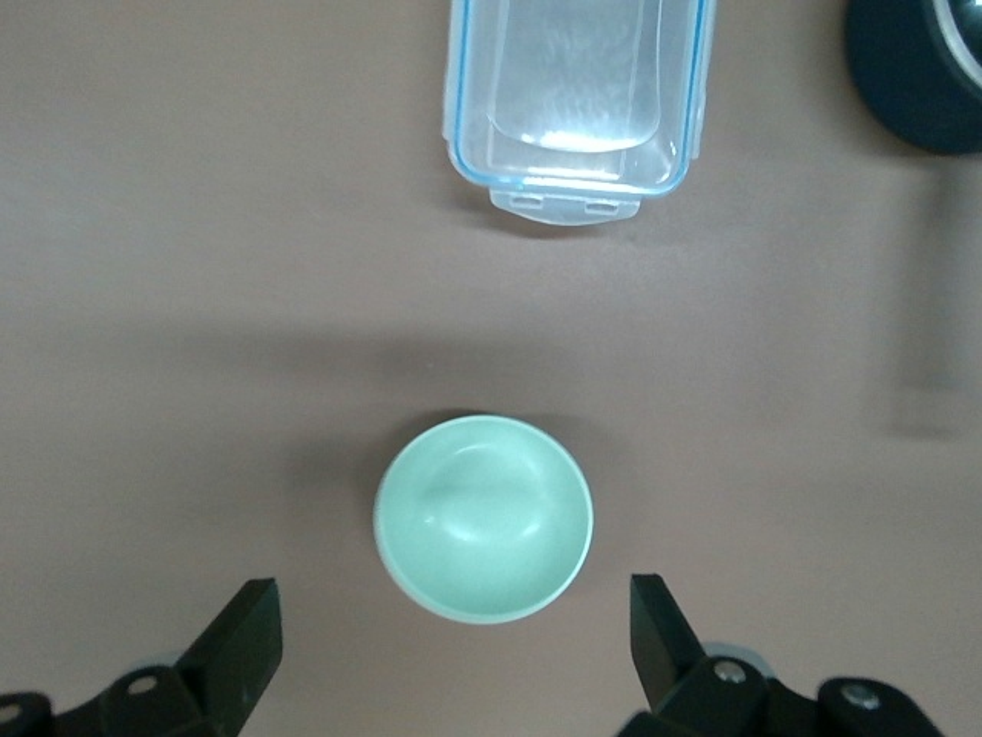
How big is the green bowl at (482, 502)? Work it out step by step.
Actual span ≈ 14.0 cm
Opposite edges: (375, 519), (593, 519)
Span in pixels = 593 − 375 = 218 px
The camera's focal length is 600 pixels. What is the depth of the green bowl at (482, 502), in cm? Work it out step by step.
Distance = focal length × actual span ÷ span in pixels = 600 × 14.0 ÷ 218 = 38.5 cm
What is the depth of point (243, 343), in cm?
40.7
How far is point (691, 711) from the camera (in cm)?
9.3
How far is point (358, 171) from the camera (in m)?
0.389
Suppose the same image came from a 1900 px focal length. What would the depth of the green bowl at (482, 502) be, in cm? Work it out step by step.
Distance = focal length × actual span ÷ span in pixels = 1900 × 14.0 ÷ 218 = 122.0 cm
